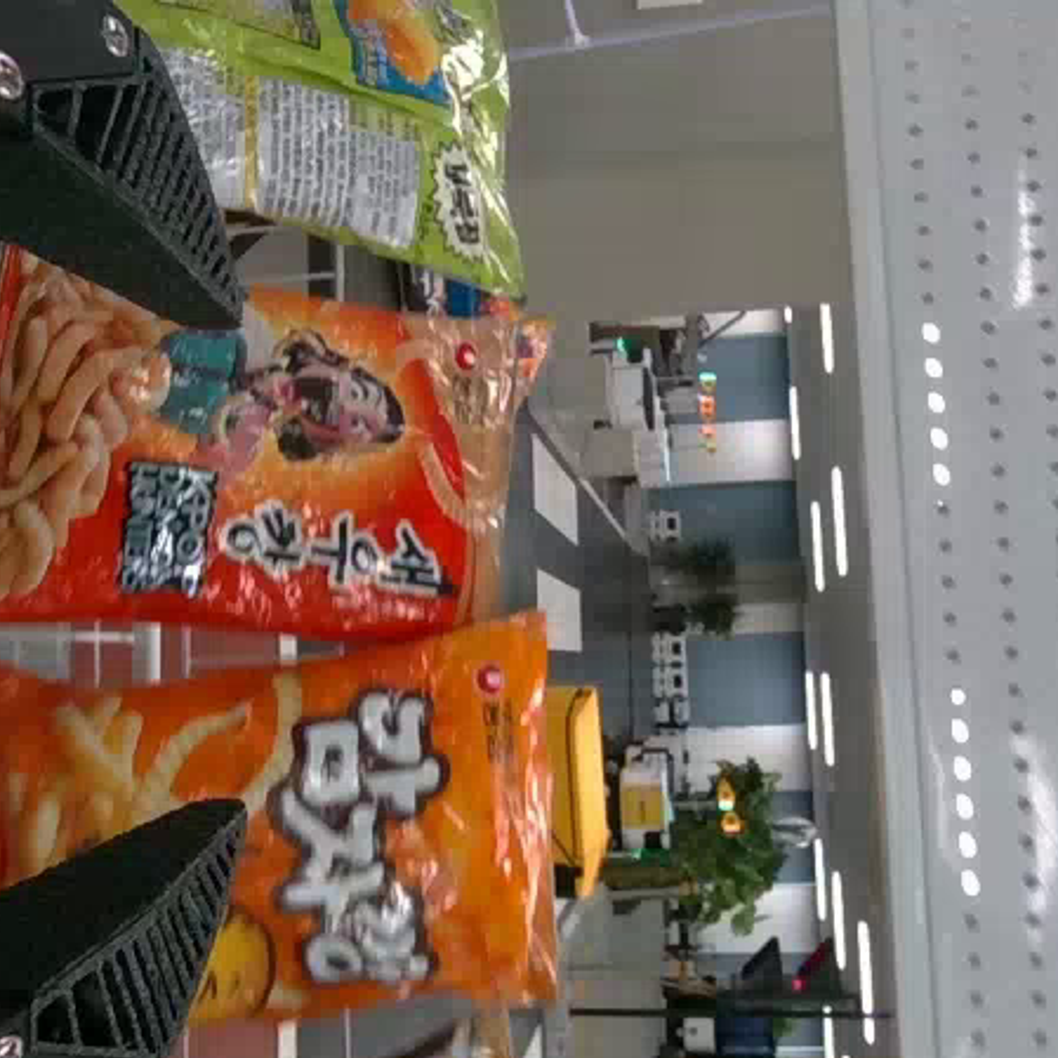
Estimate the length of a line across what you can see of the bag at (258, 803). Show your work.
Real size ~ 13.6 cm
Edge pixels: (247, 670), (276, 1017)
Apparent size = sqrt((276 - 247)**2 + (1017 - 670)**2) = 348 px
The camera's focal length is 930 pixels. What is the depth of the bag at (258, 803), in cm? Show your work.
Distance = focal length * real size / apparent size = 930 * 13.6 / 348 = 36.3 cm
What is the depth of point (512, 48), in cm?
162.6
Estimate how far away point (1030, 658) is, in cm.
39.2
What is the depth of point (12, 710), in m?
0.341
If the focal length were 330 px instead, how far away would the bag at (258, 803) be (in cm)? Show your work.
Distance = focal length * real size / apparent size = 330 * 13.6 / 348 = 12.9 cm
